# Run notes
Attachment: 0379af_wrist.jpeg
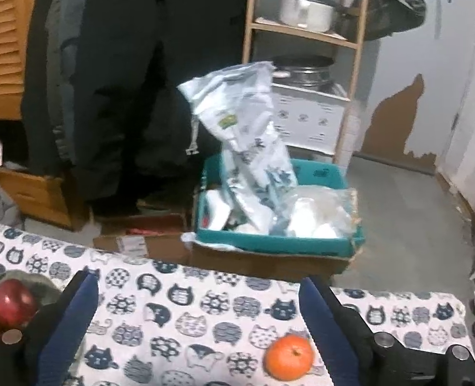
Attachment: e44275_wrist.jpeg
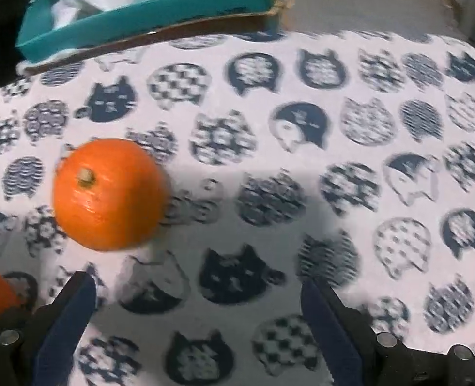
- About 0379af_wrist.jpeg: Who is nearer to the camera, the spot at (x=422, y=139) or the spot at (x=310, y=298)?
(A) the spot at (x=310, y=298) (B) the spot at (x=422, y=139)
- (A)
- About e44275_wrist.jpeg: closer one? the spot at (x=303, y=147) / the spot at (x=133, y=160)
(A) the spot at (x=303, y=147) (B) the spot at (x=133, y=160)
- (B)
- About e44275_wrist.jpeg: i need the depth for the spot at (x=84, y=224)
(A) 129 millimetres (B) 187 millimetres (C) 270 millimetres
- (A)
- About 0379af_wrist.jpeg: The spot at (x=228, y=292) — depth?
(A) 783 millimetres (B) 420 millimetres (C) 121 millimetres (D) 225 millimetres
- (B)
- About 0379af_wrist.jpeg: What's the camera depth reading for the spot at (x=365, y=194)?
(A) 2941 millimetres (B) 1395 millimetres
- (B)
